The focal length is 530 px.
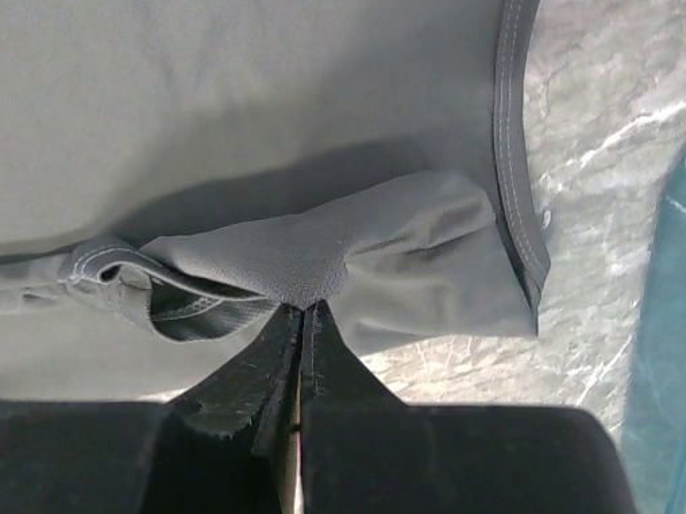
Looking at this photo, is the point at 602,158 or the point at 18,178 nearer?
the point at 18,178

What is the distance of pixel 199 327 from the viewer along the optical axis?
0.234 meters

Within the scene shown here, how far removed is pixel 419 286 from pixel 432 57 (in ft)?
0.318

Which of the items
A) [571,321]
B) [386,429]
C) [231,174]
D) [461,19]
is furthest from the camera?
[571,321]

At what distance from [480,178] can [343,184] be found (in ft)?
0.199

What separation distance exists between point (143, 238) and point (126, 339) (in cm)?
6.0

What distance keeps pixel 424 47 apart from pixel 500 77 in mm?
34

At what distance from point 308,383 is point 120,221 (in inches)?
6.77

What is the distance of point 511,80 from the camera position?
0.214 m

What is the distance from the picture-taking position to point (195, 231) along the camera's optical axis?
0.233 metres

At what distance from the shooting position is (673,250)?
26.1 centimetres

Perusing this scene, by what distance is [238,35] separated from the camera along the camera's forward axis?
19.3 centimetres

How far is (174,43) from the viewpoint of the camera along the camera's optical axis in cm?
19.2

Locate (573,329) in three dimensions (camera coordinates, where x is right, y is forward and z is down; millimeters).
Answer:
(123, 289, 39)

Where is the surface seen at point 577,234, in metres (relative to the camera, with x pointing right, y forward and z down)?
(0.112, 0.257, -0.011)

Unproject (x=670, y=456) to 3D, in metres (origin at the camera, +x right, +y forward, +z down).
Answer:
(0.205, 0.340, 0.125)

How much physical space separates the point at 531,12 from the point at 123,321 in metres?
0.224

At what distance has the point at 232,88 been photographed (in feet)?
0.666

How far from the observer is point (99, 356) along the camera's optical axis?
265mm

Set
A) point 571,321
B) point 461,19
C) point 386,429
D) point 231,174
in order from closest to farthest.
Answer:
1. point 386,429
2. point 461,19
3. point 231,174
4. point 571,321

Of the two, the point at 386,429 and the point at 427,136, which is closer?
the point at 386,429

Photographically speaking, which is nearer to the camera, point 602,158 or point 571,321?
point 602,158

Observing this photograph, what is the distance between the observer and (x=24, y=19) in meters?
0.182
